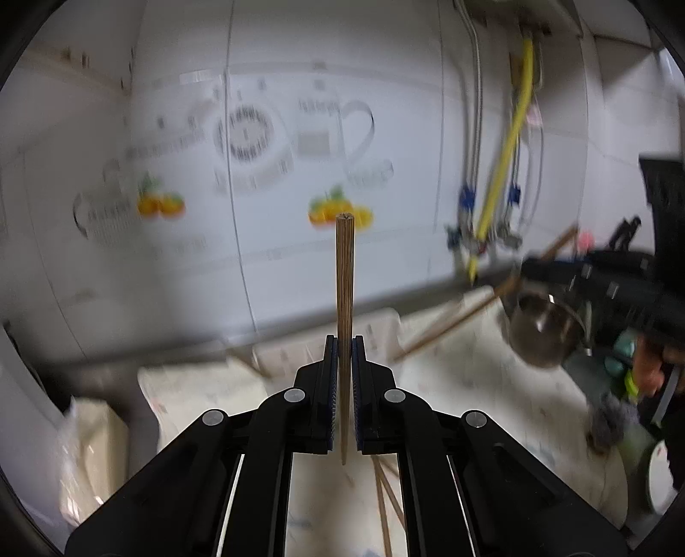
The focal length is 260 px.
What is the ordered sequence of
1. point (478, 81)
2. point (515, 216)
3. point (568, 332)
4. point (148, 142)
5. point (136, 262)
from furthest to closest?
point (515, 216), point (568, 332), point (478, 81), point (136, 262), point (148, 142)

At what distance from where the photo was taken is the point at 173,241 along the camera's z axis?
280mm

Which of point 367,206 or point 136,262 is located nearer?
point 136,262

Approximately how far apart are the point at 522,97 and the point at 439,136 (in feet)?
0.61

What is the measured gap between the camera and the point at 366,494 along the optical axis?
0.819 feet

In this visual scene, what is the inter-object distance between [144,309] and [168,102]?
0.28 metres

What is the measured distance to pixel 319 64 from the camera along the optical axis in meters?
0.25

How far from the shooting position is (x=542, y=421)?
302 mm

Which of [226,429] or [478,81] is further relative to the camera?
[478,81]

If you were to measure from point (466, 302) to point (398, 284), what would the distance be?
0.604 feet

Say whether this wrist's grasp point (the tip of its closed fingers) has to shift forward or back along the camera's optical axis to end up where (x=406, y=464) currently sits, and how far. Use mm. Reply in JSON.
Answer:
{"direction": "back", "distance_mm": 73}

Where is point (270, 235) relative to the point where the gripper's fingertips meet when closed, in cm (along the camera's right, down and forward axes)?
(-9.8, -9.1, 20.5)

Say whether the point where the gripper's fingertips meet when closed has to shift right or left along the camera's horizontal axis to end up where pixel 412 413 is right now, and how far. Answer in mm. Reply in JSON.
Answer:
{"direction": "right", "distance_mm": 20}

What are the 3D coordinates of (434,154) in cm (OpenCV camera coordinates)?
(14.7, -20.2, 38.2)

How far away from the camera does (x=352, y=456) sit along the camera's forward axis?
0.992 ft

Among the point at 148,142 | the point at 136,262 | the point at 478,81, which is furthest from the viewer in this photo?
the point at 478,81

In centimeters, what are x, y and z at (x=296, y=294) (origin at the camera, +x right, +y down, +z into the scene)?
(-7.3, 2.6, 39.3)

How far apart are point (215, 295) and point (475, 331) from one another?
519mm

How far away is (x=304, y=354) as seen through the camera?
32.8 cm

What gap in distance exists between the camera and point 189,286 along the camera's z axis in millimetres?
315

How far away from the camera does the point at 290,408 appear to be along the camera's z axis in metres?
0.07

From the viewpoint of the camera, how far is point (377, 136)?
33.2 centimetres

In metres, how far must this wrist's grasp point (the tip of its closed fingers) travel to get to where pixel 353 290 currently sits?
0.30

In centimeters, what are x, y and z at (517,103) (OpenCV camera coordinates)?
(37.4, -37.6, 38.5)

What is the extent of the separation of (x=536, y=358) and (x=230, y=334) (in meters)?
0.56

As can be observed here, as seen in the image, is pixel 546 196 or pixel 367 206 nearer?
pixel 367 206

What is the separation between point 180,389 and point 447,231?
1.745 ft
